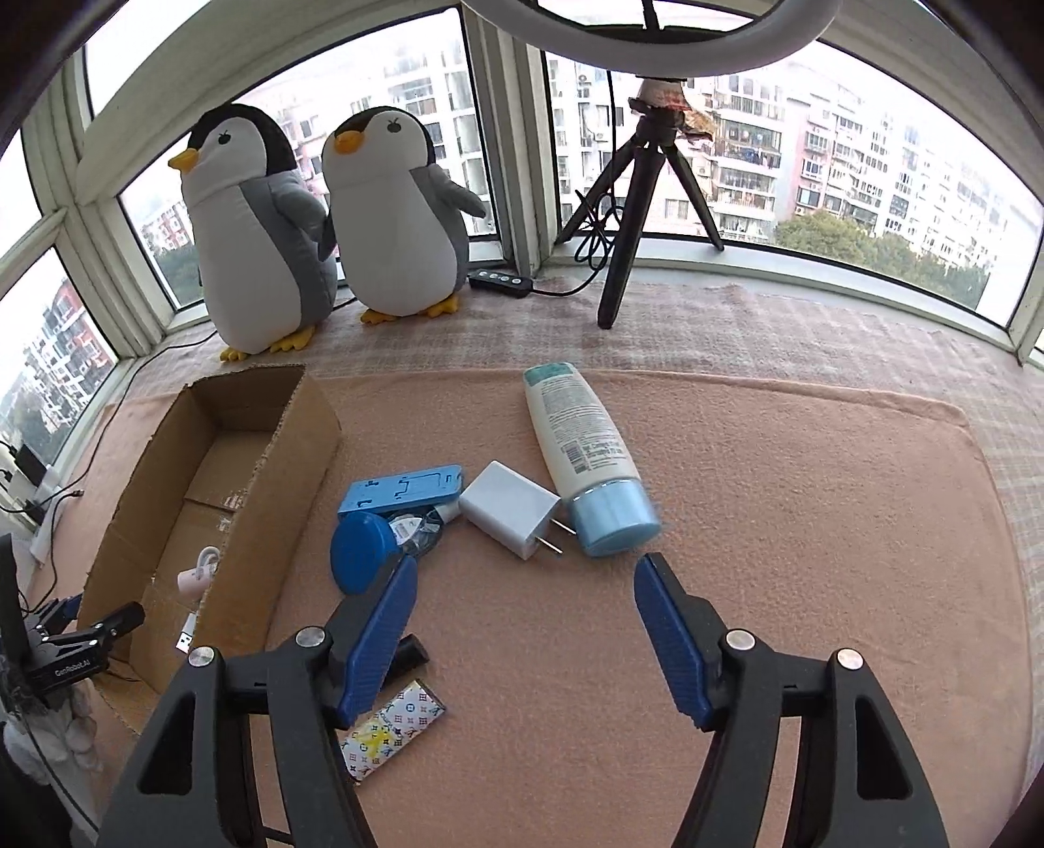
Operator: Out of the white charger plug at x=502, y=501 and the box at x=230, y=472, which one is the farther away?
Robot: box
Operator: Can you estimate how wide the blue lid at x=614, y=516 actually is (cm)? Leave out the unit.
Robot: 4.1
